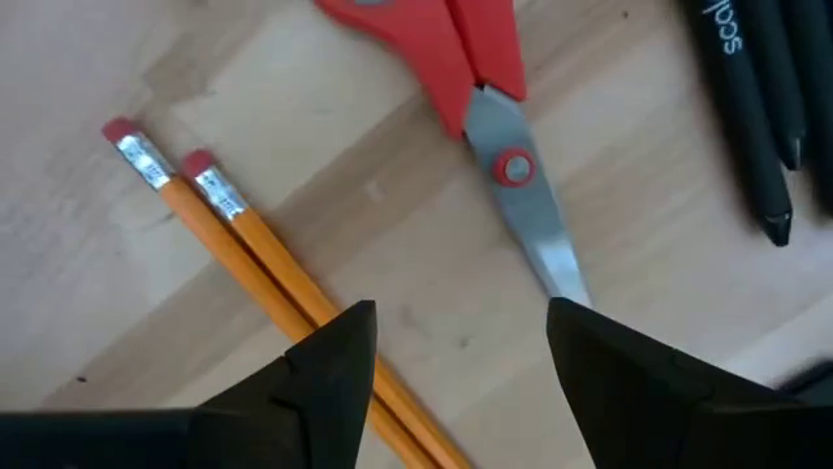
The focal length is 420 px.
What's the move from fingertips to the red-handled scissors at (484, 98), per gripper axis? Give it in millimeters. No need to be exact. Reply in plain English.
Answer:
Approximately 7 mm to the right, 52 mm up and 19 mm forward.
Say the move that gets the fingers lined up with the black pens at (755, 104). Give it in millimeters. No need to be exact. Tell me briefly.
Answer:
Just 80 mm to the right and 51 mm up.
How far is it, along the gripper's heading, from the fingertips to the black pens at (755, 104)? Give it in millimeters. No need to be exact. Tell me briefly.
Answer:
The black pens at (755, 104): 22 mm.
